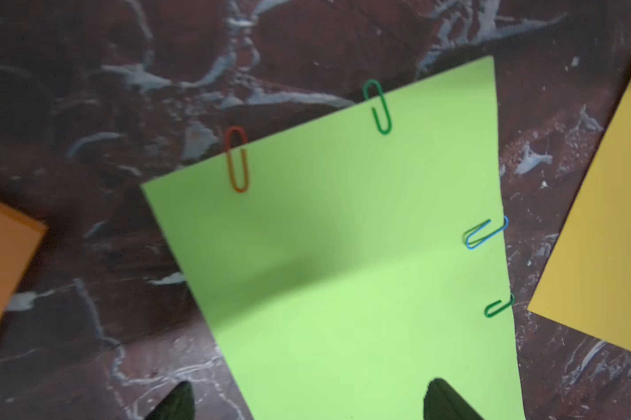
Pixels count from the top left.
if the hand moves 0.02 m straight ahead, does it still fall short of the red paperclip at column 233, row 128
yes

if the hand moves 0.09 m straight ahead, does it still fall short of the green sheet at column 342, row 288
no

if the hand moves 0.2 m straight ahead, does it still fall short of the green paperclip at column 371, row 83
no

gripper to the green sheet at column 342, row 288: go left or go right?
right

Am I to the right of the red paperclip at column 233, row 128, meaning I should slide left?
yes

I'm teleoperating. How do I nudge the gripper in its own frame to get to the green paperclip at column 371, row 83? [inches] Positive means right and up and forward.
(+1.0, +3.2, +2.8)

